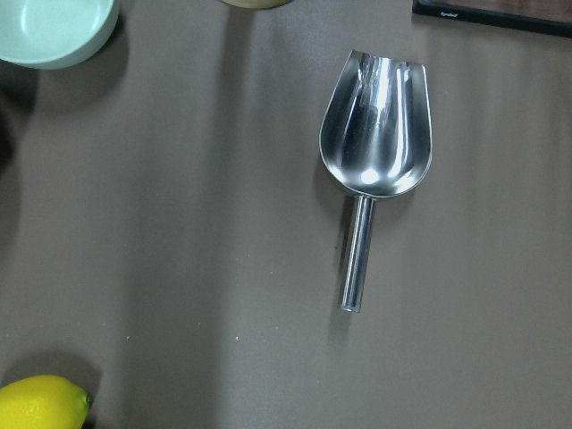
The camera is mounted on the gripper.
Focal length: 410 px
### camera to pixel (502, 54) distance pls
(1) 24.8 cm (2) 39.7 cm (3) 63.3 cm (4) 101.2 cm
2

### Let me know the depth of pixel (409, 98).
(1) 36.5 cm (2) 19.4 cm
1

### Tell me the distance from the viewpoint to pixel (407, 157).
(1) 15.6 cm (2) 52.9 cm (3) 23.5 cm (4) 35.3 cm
4

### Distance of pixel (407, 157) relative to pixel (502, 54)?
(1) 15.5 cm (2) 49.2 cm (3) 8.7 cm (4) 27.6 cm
1

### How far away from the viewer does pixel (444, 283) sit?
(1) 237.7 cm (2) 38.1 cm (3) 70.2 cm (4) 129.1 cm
2

